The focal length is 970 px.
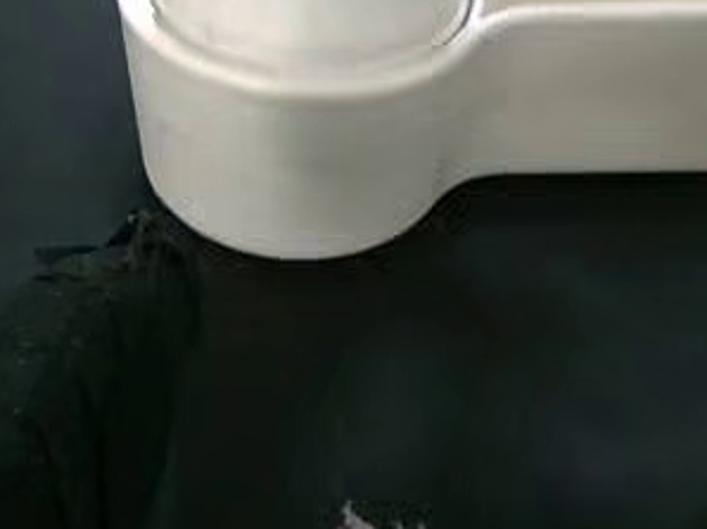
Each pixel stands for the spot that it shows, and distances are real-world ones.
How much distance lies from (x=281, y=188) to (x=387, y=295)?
0.088 feet

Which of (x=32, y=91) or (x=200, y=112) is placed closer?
(x=200, y=112)

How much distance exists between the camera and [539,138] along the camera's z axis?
16.6cm

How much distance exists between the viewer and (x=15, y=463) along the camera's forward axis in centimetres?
6.6

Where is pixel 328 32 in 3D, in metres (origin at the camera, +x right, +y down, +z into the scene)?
(-0.004, -0.033, 0.136)

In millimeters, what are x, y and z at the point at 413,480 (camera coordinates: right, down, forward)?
(9, 31, 144)

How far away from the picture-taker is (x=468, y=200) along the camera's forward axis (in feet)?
0.583

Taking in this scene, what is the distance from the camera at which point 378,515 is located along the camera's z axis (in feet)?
0.459

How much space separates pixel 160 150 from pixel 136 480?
82 millimetres

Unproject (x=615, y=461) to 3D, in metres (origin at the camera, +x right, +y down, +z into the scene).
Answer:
(0.040, 0.030, 0.147)

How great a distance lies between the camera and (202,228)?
166mm

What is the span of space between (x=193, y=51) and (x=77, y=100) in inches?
2.32

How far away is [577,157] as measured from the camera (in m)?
0.171

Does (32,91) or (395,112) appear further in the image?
(32,91)

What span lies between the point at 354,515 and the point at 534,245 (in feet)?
0.197

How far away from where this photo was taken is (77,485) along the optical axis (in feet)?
0.240

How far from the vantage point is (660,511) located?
142mm

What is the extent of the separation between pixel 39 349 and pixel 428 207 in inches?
4.17

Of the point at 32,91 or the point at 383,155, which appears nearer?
the point at 383,155

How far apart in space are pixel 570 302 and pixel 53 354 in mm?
110

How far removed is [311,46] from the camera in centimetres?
13.7
